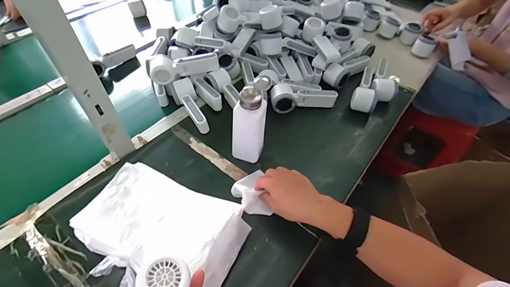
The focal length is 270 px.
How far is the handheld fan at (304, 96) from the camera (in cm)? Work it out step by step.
Edges: (270, 96), (337, 96)
True size ≈ 17.5 cm
Size in the image = 337 − 270 = 67 px
Distance = focal length × true size / size in the image = 270 × 17.5 / 67 = 70.5 cm
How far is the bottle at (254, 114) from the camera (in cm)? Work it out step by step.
Edges: (260, 75), (248, 162)
True size ≈ 17.5 cm
Size in the image = √((260 − 248)² + (162 − 75)²) = 88 px
Distance = focal length × true size / size in the image = 270 × 17.5 / 88 = 53.7 cm
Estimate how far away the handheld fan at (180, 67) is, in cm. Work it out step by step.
Edges: (149, 69), (219, 67)
True size ≈ 17.9 cm
Size in the image = √((219 − 149)² + (69 − 67)²) = 70 px
Distance = focal length × true size / size in the image = 270 × 17.9 / 70 = 69.0 cm
